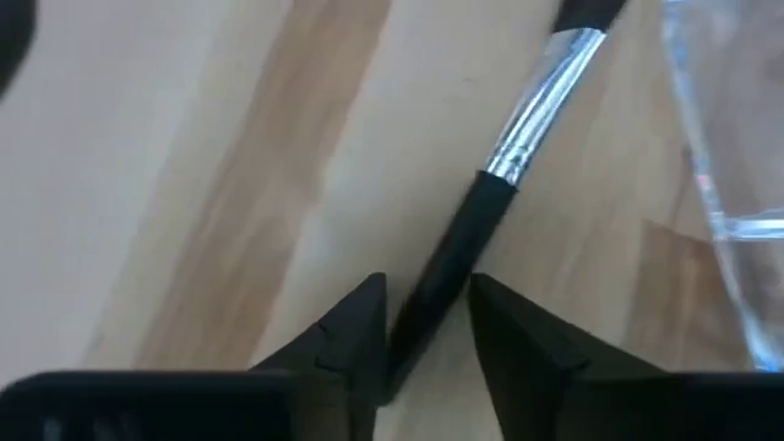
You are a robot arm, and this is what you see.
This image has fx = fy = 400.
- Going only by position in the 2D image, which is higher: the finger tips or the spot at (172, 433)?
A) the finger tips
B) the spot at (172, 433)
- A) the finger tips
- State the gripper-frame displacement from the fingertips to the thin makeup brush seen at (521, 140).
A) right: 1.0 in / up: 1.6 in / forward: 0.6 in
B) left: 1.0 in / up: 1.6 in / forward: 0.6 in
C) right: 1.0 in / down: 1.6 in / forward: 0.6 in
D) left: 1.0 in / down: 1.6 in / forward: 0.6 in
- A) right: 1.0 in / up: 1.6 in / forward: 0.6 in
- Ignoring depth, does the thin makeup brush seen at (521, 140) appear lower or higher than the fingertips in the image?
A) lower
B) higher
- B) higher
